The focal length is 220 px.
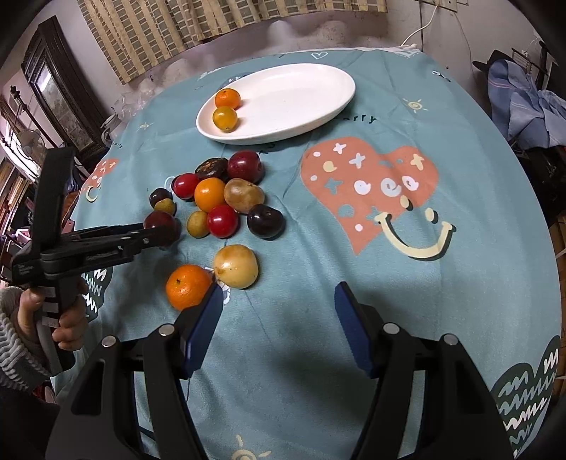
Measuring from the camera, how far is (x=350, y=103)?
0.268 m

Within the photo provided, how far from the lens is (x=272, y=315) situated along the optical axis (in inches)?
6.48

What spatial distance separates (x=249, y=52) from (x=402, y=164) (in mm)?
1061

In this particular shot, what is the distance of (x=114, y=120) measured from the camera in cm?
73.7

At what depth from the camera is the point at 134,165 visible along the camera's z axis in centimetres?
34.9

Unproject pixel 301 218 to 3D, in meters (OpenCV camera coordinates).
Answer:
(0.019, -0.012, 0.196)

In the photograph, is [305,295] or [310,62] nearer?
[305,295]

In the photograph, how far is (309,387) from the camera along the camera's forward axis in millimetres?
128

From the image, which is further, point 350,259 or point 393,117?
point 393,117

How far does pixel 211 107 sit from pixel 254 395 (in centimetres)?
41.5

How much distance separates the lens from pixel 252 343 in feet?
0.512

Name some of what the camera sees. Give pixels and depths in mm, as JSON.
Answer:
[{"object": "orange mandarin", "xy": [188, 286], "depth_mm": 166}, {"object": "yellow fruit", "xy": [236, 265], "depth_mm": 164}]

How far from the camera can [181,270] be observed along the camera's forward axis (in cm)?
17.3

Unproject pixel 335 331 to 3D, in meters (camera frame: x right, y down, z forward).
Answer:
(0.041, 0.074, 0.145)

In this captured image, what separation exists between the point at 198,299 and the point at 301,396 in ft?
0.372

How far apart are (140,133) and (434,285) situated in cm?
62.5

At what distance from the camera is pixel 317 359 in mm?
138

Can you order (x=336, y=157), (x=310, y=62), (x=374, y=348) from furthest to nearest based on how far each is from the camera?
(x=310, y=62), (x=336, y=157), (x=374, y=348)
